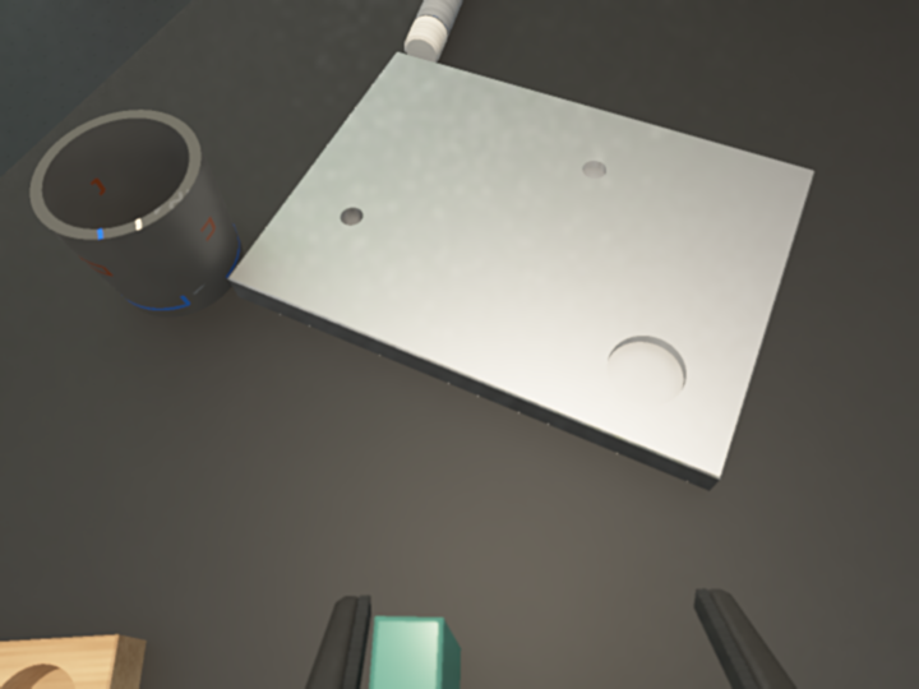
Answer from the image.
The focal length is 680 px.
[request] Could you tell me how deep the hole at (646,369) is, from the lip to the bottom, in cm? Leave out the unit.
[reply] 0.4
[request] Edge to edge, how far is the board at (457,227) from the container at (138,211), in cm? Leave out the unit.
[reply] 0.4
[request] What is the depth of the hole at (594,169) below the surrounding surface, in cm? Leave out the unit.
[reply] 0.3
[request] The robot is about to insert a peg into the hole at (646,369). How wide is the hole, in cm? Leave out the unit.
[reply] 2.1
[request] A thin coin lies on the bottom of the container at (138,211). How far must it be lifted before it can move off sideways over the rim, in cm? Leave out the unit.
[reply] 3.5
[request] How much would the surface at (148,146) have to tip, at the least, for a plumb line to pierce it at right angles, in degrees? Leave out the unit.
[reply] 86
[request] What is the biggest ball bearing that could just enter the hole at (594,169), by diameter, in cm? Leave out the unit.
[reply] 0.8
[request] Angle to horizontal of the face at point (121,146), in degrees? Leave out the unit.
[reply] 87
